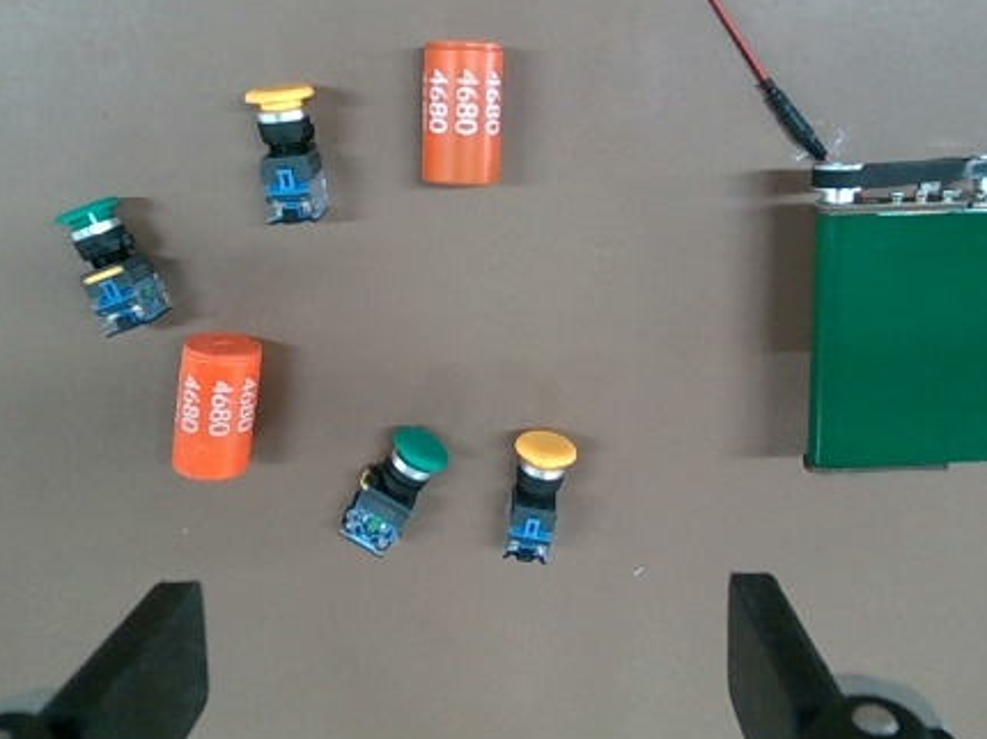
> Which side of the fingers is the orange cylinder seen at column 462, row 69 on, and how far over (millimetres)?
26 millimetres left to line up with the orange cylinder seen at column 462, row 69.
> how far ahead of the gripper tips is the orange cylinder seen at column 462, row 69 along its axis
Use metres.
About 0.339 metres along the axis.
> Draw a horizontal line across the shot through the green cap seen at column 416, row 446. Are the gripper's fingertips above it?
No.
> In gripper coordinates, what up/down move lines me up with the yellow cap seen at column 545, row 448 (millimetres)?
For the arm to point straight at the yellow cap seen at column 545, row 448, its up/down shift in gripper coordinates is 86 millimetres down.
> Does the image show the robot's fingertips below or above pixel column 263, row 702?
The robot's fingertips appear above pixel column 263, row 702 in the image.
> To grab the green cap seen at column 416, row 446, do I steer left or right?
Left, judging by the image.
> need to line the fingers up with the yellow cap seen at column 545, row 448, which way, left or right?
Confirmed: right.
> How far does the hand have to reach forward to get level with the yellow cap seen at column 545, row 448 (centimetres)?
Approx. 38.0 centimetres.
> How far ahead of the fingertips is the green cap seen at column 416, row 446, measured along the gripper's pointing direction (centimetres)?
38.3 centimetres along the approach axis.
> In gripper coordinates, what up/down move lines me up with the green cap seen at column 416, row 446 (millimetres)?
The up/down offset of the green cap seen at column 416, row 446 from the tool axis, in the gripper frame, is 86 millimetres down.
